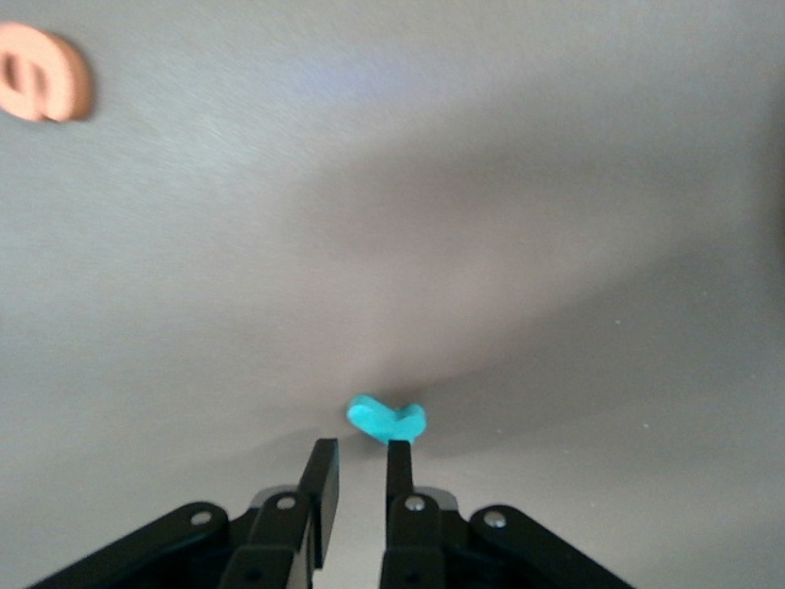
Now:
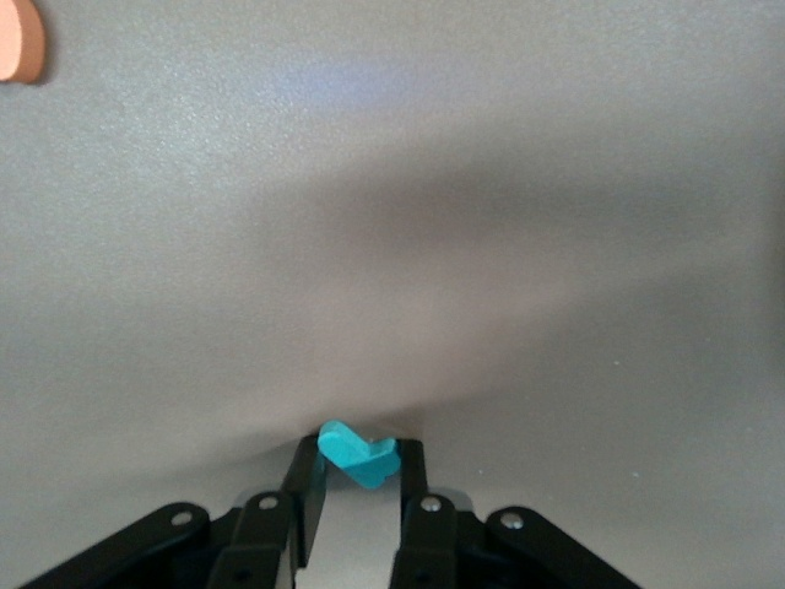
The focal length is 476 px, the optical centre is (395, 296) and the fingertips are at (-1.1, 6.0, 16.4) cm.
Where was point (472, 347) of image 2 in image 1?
[483, 318]
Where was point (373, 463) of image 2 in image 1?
[400, 427]
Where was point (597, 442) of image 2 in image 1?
[607, 397]
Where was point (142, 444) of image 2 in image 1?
[195, 426]
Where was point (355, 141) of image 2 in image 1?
[358, 140]
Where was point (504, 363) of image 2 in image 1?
[514, 331]
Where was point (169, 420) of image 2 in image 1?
[217, 402]
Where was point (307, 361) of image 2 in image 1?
[334, 341]
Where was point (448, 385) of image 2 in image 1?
[463, 355]
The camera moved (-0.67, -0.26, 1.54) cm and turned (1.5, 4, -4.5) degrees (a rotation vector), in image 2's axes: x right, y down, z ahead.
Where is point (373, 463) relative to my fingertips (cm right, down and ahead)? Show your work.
Same point in image 1: (400, 427)
Lens distortion: small
Without the rotation = (400, 427) rotated by (-1.5, -4, 4.5) degrees = (356, 440)
Shift in y = 440 − 463 = -23 px
Pixels from centre = 440 − 296 = 144 px
Depth = (focal length × move down − pixels from centre × move ahead) / shift = (476 × (-0.26) − 144 × 1.54) / (-23) = (-123.76 − 221.76) / (-23) = -345.52 / (-23) = 15.0 cm
Right of the camera = (x − centre x) × depth / focal length = (373 − 395) × 15.0 / 476 = -0.7 cm
Down from the camera = (y − centre y) × depth / focal length = (463 − 296) × 15.0 / 476 = 5.3 cm
Offset = (right, down, depth) − fingertips = (-0.7, 5.3, 15.0) − (-1.1, 6.0, 16.4) = (0.4, -0.7, -1.4) cm
Between the fingers? yes
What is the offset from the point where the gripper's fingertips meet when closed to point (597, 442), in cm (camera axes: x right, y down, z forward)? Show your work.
Same point in image 1: (607, 397)
Lens distortion: small
Without the rotation = (607, 397) rotated by (-1.5, -4, 4.5) degrees = (561, 422)
Shift in x = 561 − 597 = -36 px
Pixels from centre = 561 − 395 = 166 px
Depth = (focal length × move right − pixels from centre × move ahead) / shift = (476 × (-0.67) − 166 × 1.54) / (-36) = (-318.92 − 255.64) / (-36) = -574.56 / (-36) = 16.0 cm
Right of the camera = (x − centre x) × depth / focal length = (597 − 395) × 16.0 / 476 = 6.8 cm
Down from the camera = (y − centre y) × depth / focal length = (442 − 296) × 16.0 / 476 = 4.9 cm
Offset = (right, down, depth) − fingertips = (6.8, 4.9, 16.0) − (-1.1, 6.0, 16.4) = (7.9, -1.1, -0.4) cm
Between the fingers? no
